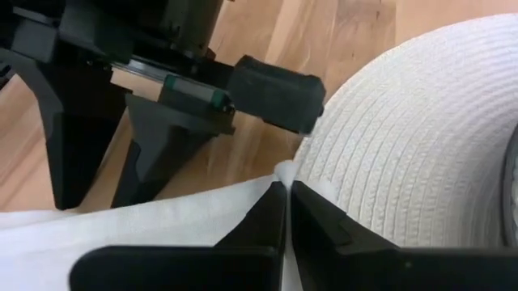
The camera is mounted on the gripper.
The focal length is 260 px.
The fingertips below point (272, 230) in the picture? No.
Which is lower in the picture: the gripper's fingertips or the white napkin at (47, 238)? The white napkin at (47, 238).
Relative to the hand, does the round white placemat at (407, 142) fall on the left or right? Right.
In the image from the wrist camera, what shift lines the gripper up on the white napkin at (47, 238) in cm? Left: 11.4 cm, down: 2.9 cm.
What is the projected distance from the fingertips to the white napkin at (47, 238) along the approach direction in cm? 0.6 cm.
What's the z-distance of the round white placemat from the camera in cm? 14.6 cm.
